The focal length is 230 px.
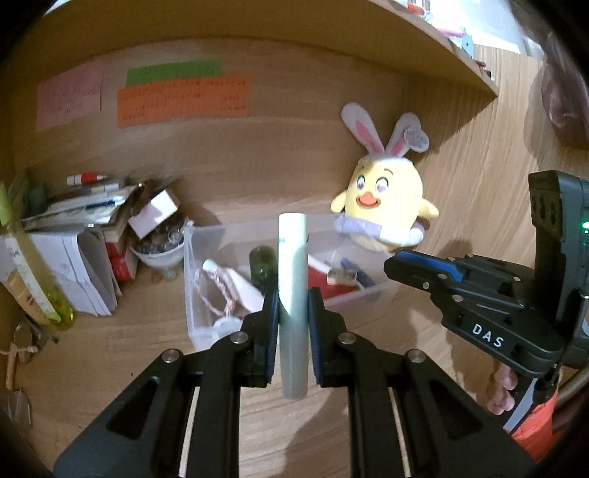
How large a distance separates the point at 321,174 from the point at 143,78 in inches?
14.23

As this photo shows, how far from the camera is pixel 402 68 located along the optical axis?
0.983 feet

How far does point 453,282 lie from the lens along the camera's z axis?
0.117 metres

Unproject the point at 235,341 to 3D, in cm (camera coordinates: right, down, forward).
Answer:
(-2.2, 3.8, 7.6)

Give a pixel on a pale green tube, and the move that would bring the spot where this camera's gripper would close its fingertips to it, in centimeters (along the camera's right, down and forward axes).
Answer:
[293,279], offset (-0.1, -1.4, -1.6)

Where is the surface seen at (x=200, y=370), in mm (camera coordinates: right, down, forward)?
(-33, 46, 65)

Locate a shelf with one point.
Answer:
[423,48]

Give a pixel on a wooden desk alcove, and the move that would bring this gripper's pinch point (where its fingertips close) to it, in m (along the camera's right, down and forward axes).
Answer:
(295,154), offset (0.001, -0.184, 0.252)

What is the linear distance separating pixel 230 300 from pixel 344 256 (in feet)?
0.693

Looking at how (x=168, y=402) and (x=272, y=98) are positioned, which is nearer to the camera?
(x=168, y=402)

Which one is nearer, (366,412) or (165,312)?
(366,412)

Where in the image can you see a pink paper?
[70, 96]

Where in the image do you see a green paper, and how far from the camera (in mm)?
(173, 70), 220 mm

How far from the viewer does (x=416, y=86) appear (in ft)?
1.101

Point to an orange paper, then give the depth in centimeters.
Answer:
(184, 101), 25.7 centimeters

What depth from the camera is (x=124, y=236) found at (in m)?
0.256

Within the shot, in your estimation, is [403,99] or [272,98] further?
[403,99]

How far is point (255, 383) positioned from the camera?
0.218 ft

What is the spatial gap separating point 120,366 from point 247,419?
159 millimetres

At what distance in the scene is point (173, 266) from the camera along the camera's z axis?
0.308 m

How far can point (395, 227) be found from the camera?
0.345 m

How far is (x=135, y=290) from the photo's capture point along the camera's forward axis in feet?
0.880

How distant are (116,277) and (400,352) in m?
0.406
